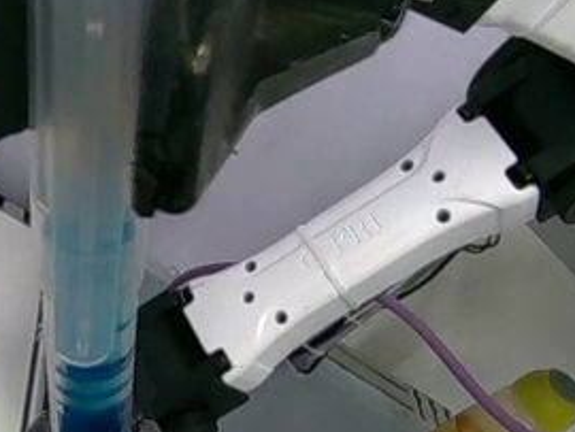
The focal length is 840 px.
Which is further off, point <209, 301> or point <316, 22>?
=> point <209, 301>
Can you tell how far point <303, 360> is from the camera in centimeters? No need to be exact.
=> 86
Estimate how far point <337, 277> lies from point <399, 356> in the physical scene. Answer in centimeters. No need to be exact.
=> 57
